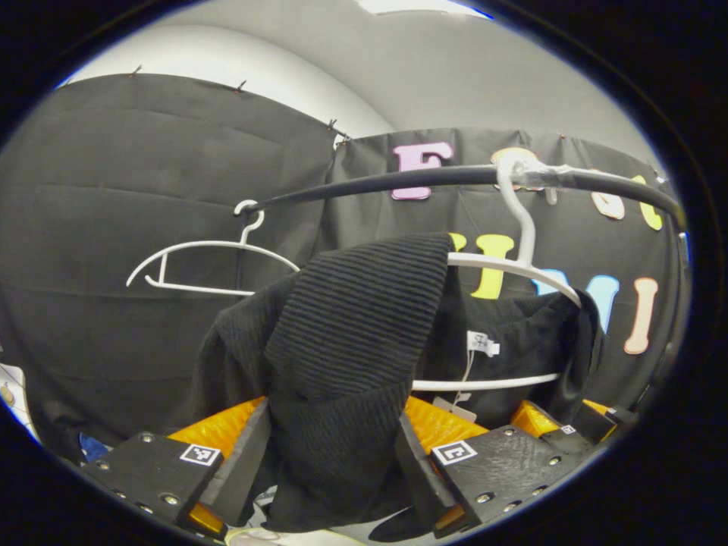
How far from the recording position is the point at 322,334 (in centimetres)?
9.9

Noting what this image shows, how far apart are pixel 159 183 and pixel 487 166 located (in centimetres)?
89.6

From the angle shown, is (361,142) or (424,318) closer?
(424,318)

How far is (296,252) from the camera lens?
1.00m

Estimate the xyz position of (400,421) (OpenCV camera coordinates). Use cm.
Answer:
(2.1, 7.9, 9.5)

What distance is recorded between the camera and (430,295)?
0.333 feet

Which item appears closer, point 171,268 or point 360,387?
point 360,387

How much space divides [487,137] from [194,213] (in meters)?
1.17

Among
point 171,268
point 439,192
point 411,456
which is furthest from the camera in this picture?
point 439,192

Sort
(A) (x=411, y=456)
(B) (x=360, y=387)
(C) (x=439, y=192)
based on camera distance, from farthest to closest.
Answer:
(C) (x=439, y=192)
(B) (x=360, y=387)
(A) (x=411, y=456)

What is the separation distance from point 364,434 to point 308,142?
1285 millimetres

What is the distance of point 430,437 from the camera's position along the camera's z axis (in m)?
0.08

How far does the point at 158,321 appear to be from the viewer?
587 mm

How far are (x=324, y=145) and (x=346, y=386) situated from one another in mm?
1326

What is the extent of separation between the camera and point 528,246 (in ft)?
0.46

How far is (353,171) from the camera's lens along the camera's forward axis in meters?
1.07

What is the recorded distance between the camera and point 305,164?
3.367 ft

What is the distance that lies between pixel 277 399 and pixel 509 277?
2.421ft

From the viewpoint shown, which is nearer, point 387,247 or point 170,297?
point 387,247

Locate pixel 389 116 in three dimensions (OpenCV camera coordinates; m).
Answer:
(0.325, -1.728, 1.903)

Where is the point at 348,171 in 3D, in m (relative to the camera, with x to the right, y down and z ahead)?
(-0.058, -0.560, 1.086)

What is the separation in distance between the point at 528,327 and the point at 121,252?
0.95 m

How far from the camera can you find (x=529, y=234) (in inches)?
5.39
